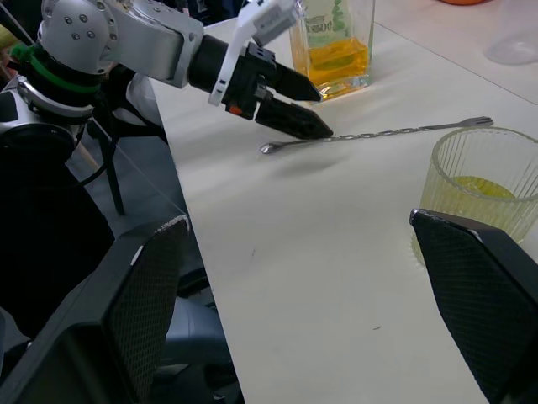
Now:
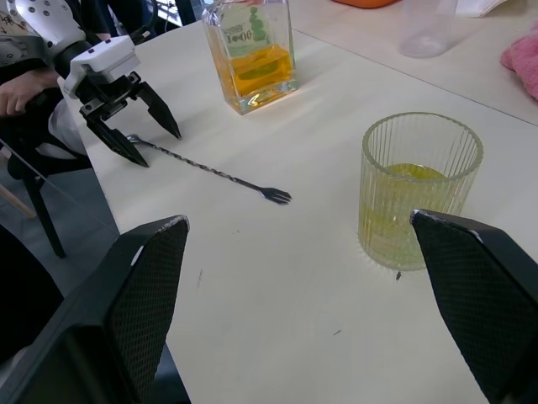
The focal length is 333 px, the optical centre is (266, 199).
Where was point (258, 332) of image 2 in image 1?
[300, 314]
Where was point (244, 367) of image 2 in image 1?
[283, 343]
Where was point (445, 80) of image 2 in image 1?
[533, 91]
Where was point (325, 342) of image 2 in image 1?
[363, 335]
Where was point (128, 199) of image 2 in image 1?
[195, 172]
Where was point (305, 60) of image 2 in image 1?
[383, 56]
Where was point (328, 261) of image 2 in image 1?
[377, 260]
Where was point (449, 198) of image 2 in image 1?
[515, 219]
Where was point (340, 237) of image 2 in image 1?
[393, 239]
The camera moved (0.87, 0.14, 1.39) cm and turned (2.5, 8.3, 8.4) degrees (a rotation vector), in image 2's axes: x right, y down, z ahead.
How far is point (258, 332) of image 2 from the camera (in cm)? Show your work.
Same point in image 1: (300, 314)
Lens distortion: small
With the camera's turn undone = (300, 314) rotated by (-2.5, -8.3, -8.4) degrees = (270, 327)
Parallax in x = 270 - 258 = 12 px
Pixels from centre = 270 - 266 = 4 px
Depth = (focal length * move right - pixels from centre * move ahead) / parallax = (333 * 0.87 - 4 * 1.39) / 12 = (289.71 - 5.56) / 12 = 284.15 / 12 = 23.7 cm
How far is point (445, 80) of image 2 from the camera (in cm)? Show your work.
Same point in image 1: (533, 91)
Lens distortion: too large to triangulate
Estimated depth: about 39.5 cm
